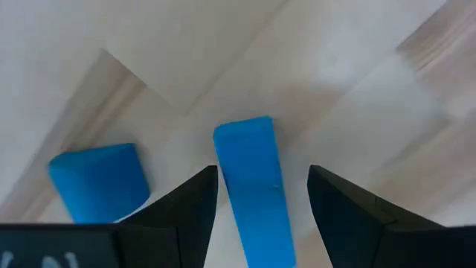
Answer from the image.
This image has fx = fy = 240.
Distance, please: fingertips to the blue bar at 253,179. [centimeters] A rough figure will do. 1 centimeter
